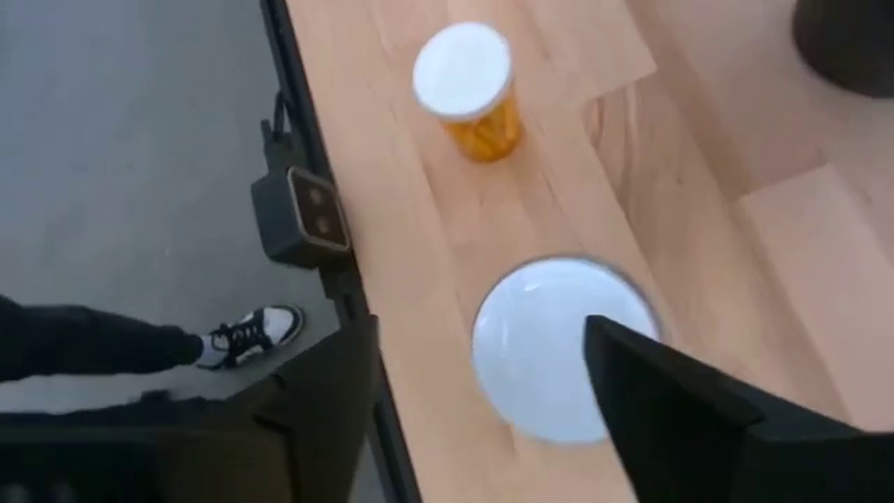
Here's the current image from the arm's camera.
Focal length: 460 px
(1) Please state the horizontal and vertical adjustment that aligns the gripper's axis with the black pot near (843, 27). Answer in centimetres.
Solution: Right by 15.2 centimetres / up by 7.7 centimetres
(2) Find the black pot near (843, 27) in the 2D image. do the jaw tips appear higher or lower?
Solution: Lower
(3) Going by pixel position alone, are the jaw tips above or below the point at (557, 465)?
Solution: Above
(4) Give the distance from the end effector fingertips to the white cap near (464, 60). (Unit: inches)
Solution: 5.5 inches
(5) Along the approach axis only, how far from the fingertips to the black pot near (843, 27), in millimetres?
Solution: 109 millimetres
